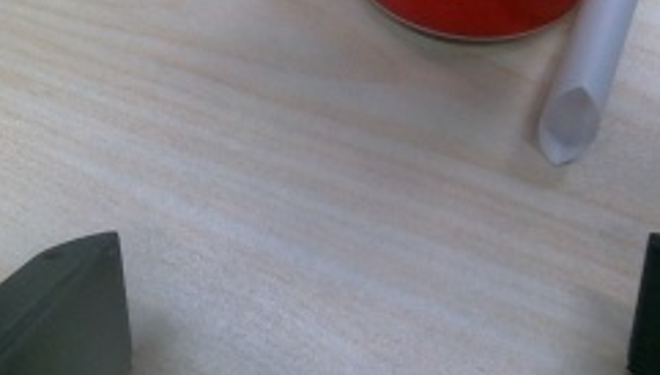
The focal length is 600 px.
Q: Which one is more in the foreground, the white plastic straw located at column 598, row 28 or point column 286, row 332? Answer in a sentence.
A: Between the white plastic straw located at column 598, row 28 and point column 286, row 332, the lens is nearest to point column 286, row 332.
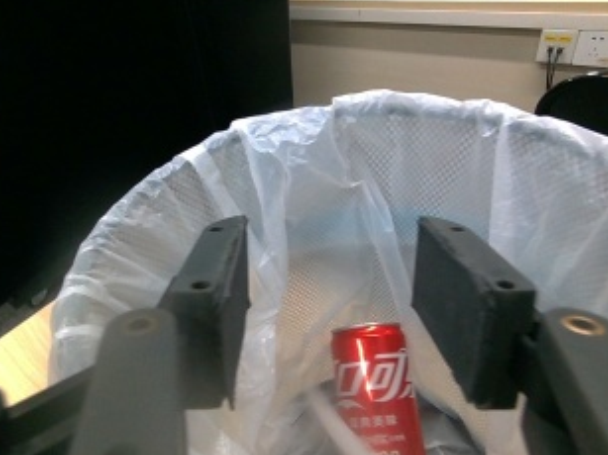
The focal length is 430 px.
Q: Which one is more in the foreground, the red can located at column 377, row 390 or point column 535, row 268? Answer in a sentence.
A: Between the red can located at column 377, row 390 and point column 535, row 268, the lens is nearest to point column 535, row 268.
